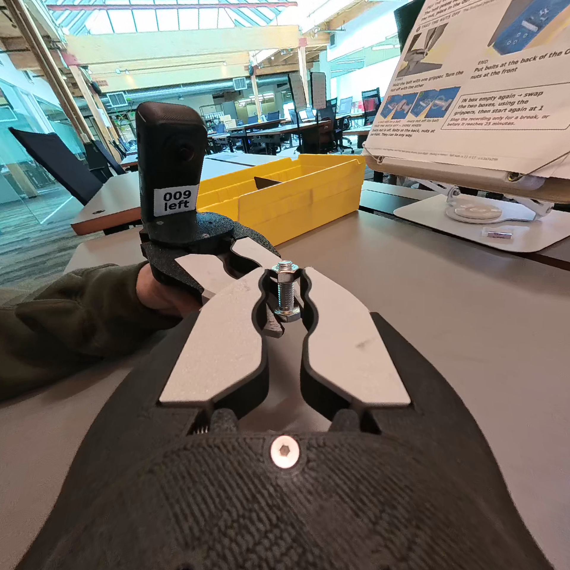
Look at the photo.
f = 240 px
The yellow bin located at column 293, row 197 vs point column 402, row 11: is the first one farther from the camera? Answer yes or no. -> No
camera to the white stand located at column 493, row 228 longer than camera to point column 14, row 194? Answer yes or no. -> No
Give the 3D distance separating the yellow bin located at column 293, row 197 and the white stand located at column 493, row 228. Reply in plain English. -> roughly 30.1cm
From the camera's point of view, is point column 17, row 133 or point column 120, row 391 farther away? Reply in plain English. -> That's point column 17, row 133.
